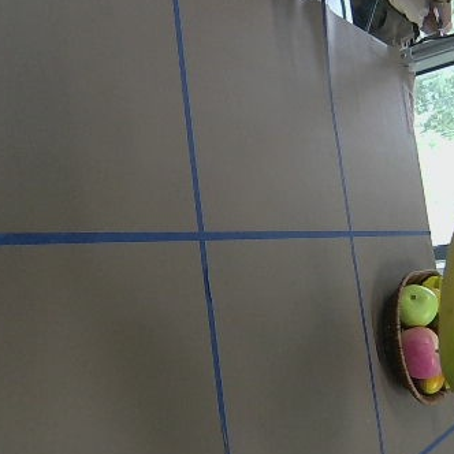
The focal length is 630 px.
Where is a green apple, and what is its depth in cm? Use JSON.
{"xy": [417, 301], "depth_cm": 107.3}
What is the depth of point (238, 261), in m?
0.77
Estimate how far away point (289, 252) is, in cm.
87.3
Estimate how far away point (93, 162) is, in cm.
60.9
